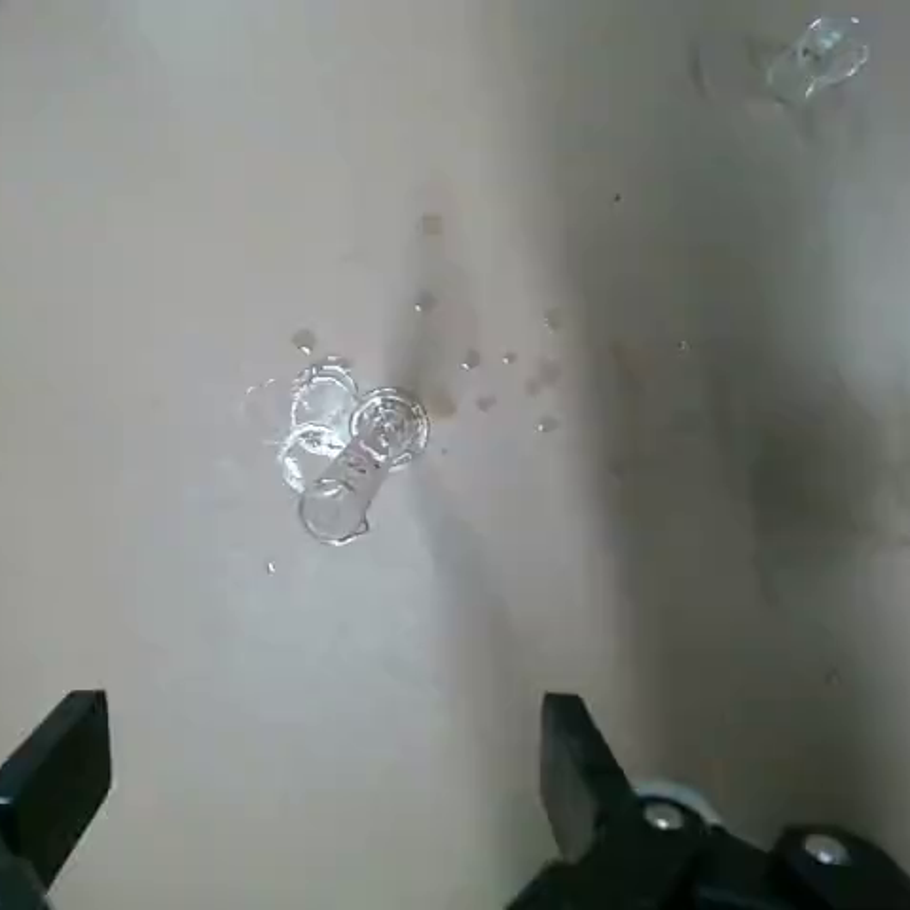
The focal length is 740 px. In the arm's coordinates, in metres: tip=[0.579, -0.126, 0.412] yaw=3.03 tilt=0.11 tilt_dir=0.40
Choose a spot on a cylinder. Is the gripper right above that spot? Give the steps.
Cylinder: at (345, 459)
Spot straight below the gripper: (419, 434)
Offset right in the picture ≈ -0.057 m
Offset up in the picture ≈ -0.020 m
Picture right, in the arm's axes = (cos(yaw), sin(yaw)) = (cos(3.03), sin(3.03)) = (-0.994, 0.111)
Picture up, in the arm's axes = (-sin(yaw), cos(yaw)) = (-0.111, -0.994)
Move = offset right × picture right + offset up × picture up = -0.057 × (-0.994, 0.111) + (-0.020) × (-0.111, -0.994) = (0.059, 0.014) m
New position = tip + move = (0.579, -0.126) + (0.059, 0.014) = (0.638, -0.112) m
Distance to move = √(0.059² + 0.014²) = 0.061 m
Lined up (within 0.02 m)? 0.061 ≥ 0.02, so no
